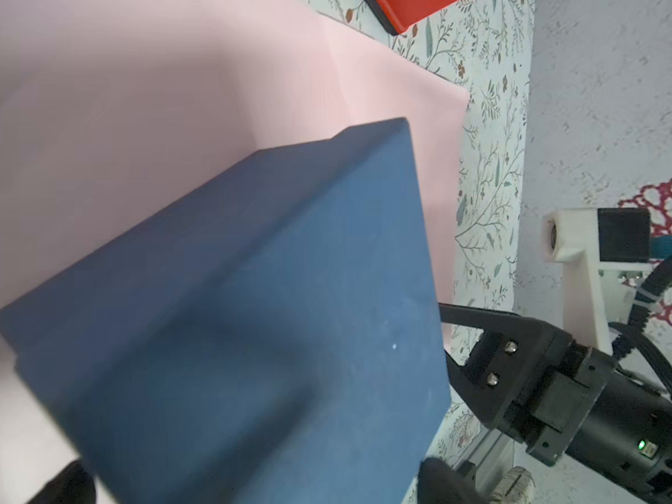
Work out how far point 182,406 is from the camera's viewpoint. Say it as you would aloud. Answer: seven centimetres
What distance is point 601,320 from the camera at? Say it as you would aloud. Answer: twenty-six centimetres
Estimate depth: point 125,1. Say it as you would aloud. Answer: thirteen centimetres
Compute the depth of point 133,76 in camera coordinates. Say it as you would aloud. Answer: thirteen centimetres
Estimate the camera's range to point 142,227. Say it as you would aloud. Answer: thirteen centimetres
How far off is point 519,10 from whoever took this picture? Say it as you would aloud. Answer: fifty centimetres
